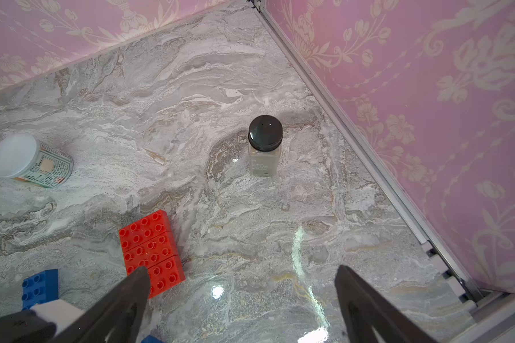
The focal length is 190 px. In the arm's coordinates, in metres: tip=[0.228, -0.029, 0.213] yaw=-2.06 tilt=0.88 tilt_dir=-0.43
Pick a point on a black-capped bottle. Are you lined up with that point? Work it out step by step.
Black-capped bottle: pixel (264, 145)
Going straight down, the gripper lands at: (250, 264)
Gap right in the picture ≈ 0.019 m
Gap up in the picture ≈ 0.124 m
Picture right, in the arm's axes = (cos(yaw), sin(yaw)) = (cos(-2.06), sin(-2.06)) = (-0.470, -0.883)
Picture up, in the arm's axes = (-sin(yaw), cos(yaw)) = (0.883, -0.470)
Move = gap right · picture right + gap up · picture up = 0.019 · (-0.470, -0.883) + 0.124 · (0.883, -0.470) = (0.101, -0.075) m
Goal = tip + move = (0.228, -0.029) + (0.101, -0.075) = (0.329, -0.104) m
Length of the move = √(0.101² + (-0.075)²) = 0.126 m
Lined up (within 0.02 m)? 0.126 ≥ 0.02, so no
